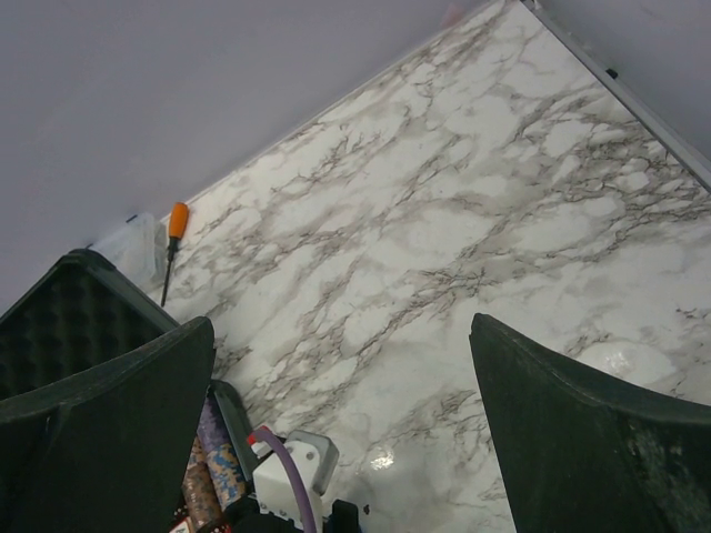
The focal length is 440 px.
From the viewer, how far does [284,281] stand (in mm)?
625

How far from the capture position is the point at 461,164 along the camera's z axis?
1.857 feet

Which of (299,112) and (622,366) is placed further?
(299,112)

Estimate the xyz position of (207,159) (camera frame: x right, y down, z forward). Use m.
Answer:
(-0.261, -0.189, 0.744)

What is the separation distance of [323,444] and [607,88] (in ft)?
1.701

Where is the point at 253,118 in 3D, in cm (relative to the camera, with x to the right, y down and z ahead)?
(-17.1, -24.7, 70.7)

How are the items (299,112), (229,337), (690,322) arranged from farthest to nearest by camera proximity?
(299,112) → (229,337) → (690,322)

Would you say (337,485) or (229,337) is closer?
(337,485)

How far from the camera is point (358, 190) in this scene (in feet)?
2.057

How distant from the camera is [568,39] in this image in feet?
1.875

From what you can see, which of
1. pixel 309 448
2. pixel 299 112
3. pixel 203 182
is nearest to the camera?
pixel 309 448

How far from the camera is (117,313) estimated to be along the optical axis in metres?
0.539

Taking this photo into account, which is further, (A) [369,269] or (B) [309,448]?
(A) [369,269]

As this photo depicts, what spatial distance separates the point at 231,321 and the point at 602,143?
538mm

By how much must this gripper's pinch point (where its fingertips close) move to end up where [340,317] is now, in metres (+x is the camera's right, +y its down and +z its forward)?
(-0.018, 0.042, 0.414)

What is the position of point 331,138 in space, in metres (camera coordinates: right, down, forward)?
(-0.044, -0.209, 0.692)

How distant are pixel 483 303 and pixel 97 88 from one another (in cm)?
58.6

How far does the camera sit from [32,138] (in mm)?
620

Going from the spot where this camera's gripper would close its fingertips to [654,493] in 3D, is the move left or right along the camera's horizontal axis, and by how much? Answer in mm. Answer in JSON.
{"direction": "right", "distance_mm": 47}

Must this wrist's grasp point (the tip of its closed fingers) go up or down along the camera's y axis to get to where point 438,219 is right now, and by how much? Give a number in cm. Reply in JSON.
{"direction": "up", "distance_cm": 8.3}

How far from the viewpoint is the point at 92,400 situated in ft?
0.267

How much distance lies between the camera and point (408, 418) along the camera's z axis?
0.478 metres

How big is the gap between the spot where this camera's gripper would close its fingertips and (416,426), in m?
0.362

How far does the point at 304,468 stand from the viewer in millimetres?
337

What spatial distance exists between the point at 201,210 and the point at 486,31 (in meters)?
0.543

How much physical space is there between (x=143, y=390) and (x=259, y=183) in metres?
0.660

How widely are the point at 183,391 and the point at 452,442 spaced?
386 millimetres
